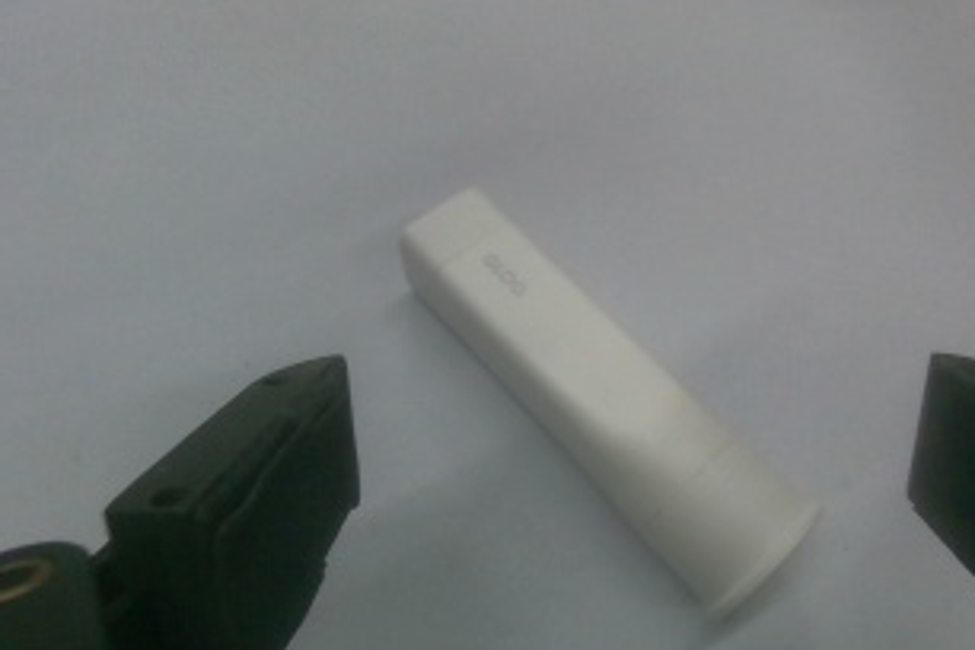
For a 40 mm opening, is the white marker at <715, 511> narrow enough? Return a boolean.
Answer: true
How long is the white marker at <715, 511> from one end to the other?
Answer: 8.9 cm
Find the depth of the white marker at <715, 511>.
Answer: 11.3 cm
